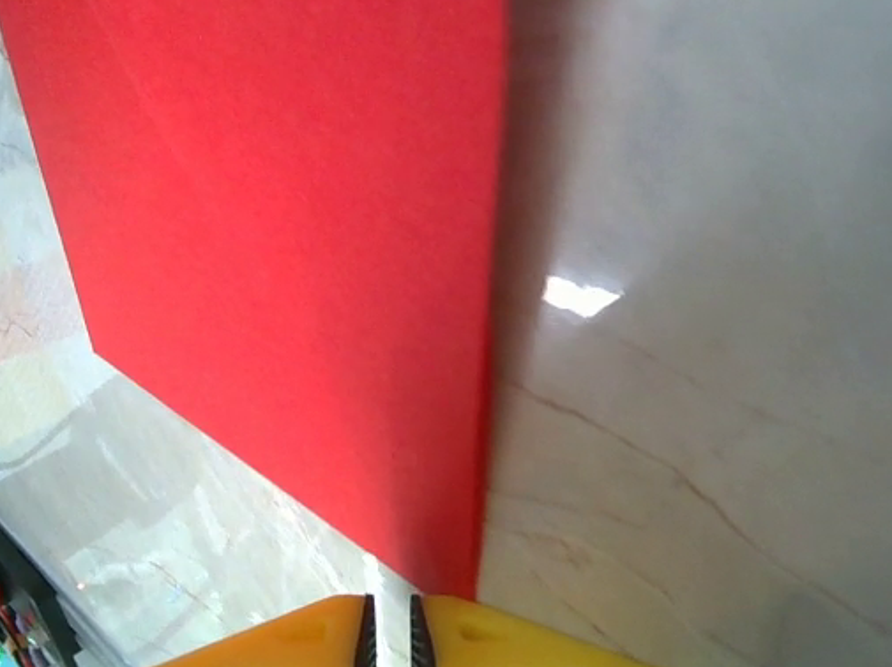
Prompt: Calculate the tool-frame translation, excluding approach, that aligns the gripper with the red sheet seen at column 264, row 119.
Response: 1.4 cm left, 6.4 cm up

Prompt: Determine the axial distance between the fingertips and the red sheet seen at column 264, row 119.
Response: 0.8 cm

